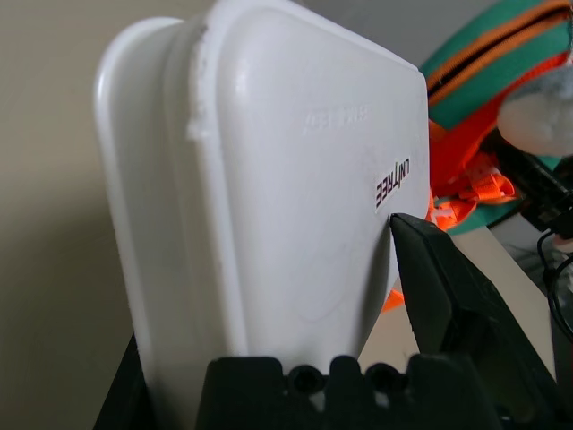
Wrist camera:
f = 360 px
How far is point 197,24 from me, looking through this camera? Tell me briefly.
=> From the lens, point 197,24 is about 6.2 cm away.
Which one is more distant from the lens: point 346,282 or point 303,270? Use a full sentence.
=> Between point 346,282 and point 303,270, the object deeper in the scene is point 346,282.
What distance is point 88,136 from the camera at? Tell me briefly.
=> Point 88,136 is at a depth of 19.0 cm.
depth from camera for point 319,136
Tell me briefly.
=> The depth at point 319,136 is 8.6 cm.
